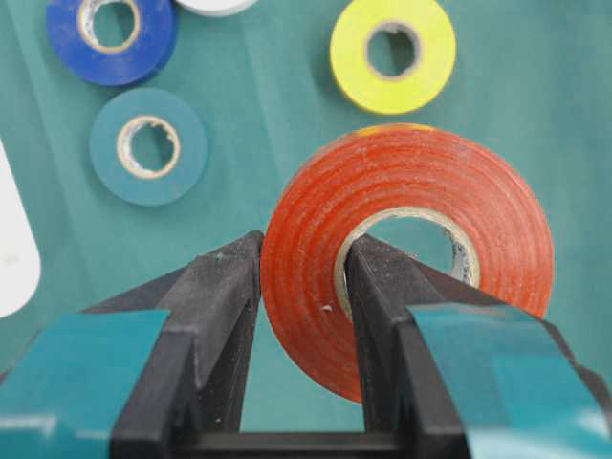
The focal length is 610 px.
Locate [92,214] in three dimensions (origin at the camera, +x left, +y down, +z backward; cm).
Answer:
(13.7, -0.8, -39.2)

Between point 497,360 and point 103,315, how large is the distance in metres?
0.057

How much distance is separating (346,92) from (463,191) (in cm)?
24.1

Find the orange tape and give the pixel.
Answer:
[402, 249]

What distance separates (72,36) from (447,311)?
13.39 inches

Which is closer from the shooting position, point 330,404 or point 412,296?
point 412,296

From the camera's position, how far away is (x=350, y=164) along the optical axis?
0.140 metres

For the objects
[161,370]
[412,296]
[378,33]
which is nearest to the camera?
[161,370]

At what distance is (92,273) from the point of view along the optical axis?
395mm

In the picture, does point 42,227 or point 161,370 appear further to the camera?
point 42,227

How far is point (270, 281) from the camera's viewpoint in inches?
5.81

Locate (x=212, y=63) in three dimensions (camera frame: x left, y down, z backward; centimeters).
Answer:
(5.8, -10.4, -38.4)

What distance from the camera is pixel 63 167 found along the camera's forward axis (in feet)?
1.275

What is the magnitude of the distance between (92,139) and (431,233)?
22.2 cm

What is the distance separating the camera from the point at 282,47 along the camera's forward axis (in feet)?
1.260

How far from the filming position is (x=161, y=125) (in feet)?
1.217

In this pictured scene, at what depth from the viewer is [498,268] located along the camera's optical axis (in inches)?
5.65

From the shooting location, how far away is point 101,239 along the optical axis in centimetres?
39.3
